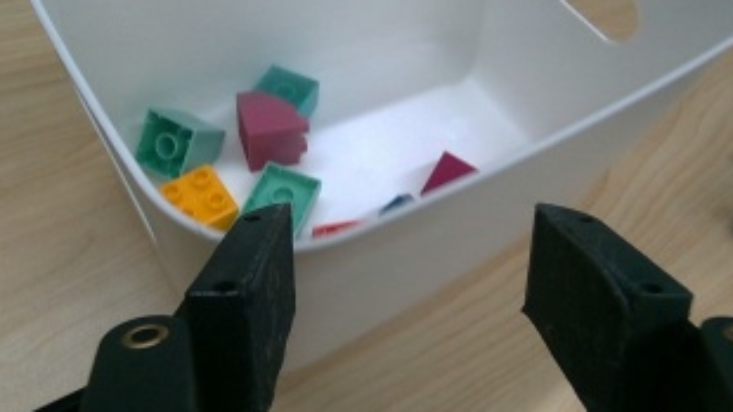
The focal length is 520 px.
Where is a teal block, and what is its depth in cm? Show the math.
Pixel: (183, 140)
Opposite edges: (143, 134), (217, 158)
Apparent size = sqrt((217 - 143)^2 + (158 - 134)^2) = 78 px
Real size: about 4.0 cm
Depth = focal length * real size / apparent size = 520 * 4.0 / 78 = 26.7 cm
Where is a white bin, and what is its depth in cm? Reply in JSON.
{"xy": [459, 67], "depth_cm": 36.1}
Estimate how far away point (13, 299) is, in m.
0.238
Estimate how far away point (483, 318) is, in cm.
27.8
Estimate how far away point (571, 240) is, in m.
0.086
